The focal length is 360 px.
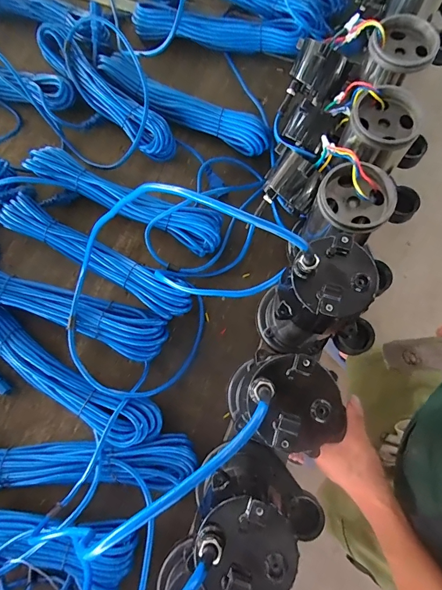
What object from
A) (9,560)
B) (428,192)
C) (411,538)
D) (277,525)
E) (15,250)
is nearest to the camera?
(277,525)

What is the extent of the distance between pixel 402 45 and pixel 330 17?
308 millimetres

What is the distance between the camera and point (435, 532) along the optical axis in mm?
372

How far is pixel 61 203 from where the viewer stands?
63.9 centimetres

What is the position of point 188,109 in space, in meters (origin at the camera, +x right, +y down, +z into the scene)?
(-0.059, -0.338, 0.654)

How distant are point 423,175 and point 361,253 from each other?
5.298 ft

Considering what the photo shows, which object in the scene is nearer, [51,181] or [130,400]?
[130,400]

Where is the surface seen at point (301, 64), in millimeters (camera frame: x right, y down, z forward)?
(134, -383, 597)

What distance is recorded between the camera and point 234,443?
0.248 metres

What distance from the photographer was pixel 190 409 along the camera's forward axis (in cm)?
56.1

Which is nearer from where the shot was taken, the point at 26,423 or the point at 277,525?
the point at 277,525

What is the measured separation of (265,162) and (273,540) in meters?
0.583

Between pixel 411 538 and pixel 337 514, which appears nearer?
pixel 411 538

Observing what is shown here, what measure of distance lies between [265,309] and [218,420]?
0.192m

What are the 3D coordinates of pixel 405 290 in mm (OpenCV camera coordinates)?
(737, -16, 1437)

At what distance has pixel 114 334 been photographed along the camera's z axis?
53.3 centimetres

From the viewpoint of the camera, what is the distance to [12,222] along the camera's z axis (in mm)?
583

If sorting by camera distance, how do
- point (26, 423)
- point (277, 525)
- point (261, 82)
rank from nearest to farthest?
point (277, 525), point (26, 423), point (261, 82)

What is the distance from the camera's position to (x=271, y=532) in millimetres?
296

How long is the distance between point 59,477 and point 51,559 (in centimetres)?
9.6

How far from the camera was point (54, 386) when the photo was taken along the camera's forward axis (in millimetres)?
526

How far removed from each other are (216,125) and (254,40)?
0.213 metres

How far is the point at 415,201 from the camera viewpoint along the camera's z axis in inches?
23.21
